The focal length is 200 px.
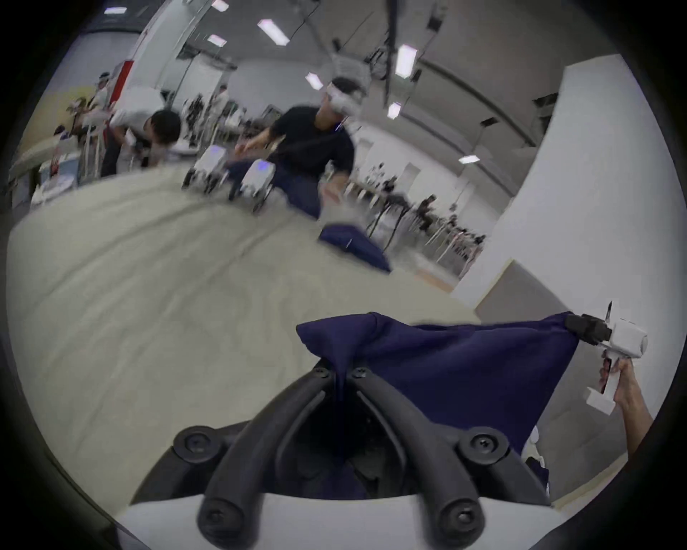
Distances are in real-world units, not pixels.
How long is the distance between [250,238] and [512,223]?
1.62 metres

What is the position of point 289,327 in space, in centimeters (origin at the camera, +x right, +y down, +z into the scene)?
(-11.4, 10.9, 40.7)

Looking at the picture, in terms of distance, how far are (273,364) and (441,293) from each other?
3.294ft

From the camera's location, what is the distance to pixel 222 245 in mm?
516

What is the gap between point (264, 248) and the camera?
0.61 metres

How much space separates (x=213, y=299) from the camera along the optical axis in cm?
36.2

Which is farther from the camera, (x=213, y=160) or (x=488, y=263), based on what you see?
(x=488, y=263)

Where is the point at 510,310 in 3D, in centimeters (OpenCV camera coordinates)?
(82.1, 17.3, 77.4)

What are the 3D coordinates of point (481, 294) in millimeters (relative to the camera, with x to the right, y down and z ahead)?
(936, 125, 1183)

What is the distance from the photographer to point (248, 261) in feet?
1.69

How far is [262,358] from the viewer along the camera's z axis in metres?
0.32

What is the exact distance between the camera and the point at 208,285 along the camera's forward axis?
14.98 inches

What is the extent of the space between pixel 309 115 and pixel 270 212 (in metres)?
0.79

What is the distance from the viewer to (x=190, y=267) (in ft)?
1.28

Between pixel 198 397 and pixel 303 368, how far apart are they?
0.19 metres

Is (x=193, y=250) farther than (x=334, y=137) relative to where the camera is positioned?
No

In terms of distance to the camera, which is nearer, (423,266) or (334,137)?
(334,137)

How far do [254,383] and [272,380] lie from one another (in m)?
0.03

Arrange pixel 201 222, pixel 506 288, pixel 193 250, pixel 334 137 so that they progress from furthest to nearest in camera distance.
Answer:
1. pixel 334 137
2. pixel 506 288
3. pixel 201 222
4. pixel 193 250

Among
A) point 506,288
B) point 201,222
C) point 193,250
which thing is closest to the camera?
point 193,250

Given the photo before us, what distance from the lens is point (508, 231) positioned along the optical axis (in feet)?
3.71

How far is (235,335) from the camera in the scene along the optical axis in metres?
0.33

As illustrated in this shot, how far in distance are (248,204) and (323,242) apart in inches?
15.63
